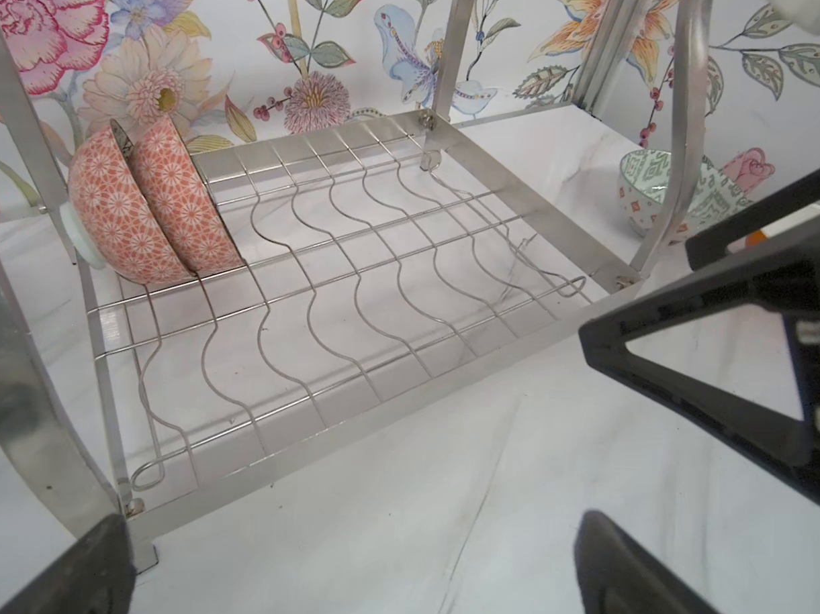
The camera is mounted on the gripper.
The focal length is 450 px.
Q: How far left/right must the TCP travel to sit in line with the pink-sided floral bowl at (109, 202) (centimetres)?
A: Left 15.2 cm
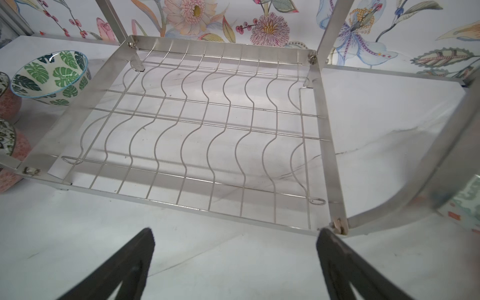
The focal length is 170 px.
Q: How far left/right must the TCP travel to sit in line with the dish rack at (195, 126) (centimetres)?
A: Left 6.7 cm
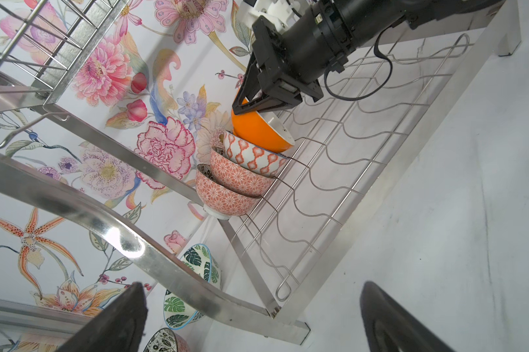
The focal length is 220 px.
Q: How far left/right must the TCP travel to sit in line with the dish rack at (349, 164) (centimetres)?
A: Right 13.8 cm
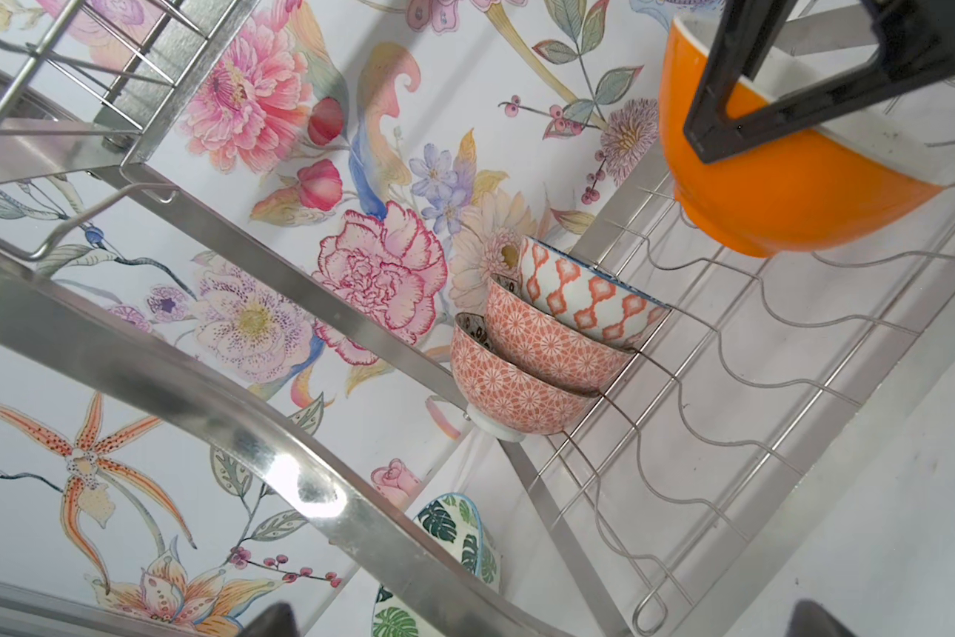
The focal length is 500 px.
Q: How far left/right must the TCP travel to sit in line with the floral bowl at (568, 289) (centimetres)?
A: Right 1.5 cm
